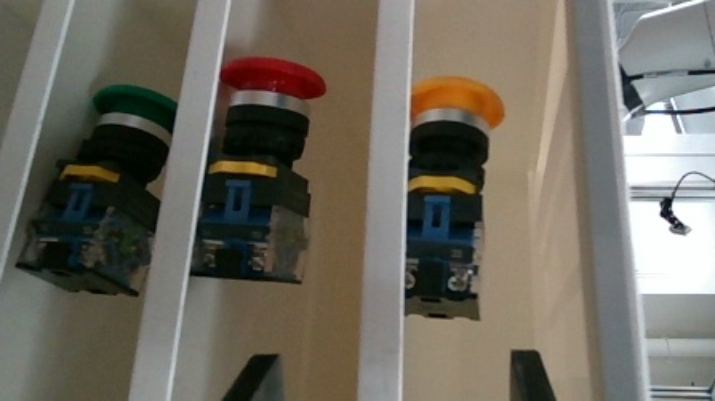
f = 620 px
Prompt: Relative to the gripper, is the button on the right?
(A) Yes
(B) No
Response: (A)

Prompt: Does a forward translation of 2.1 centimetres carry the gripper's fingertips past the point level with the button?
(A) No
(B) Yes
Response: (A)

